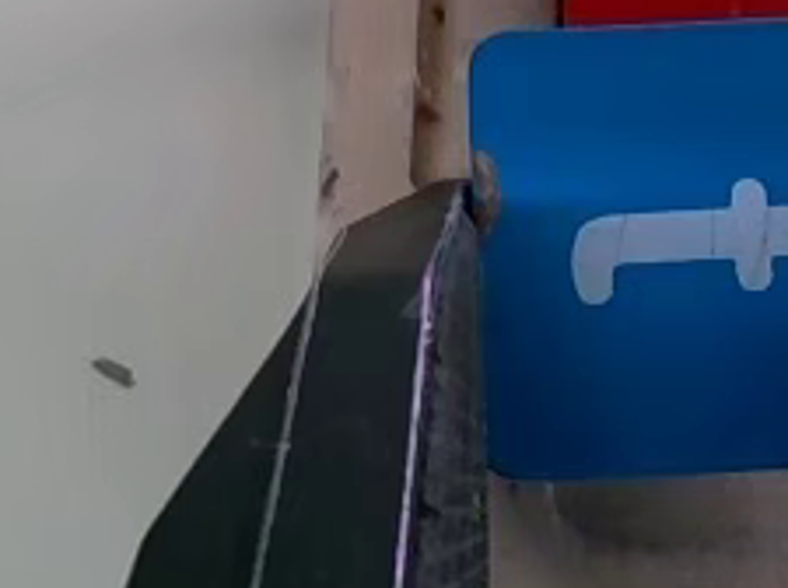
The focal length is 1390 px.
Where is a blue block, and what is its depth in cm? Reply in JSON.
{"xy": [705, 299], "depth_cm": 9.6}
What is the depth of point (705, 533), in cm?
10.4
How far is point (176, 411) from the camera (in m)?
0.108
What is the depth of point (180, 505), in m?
0.064
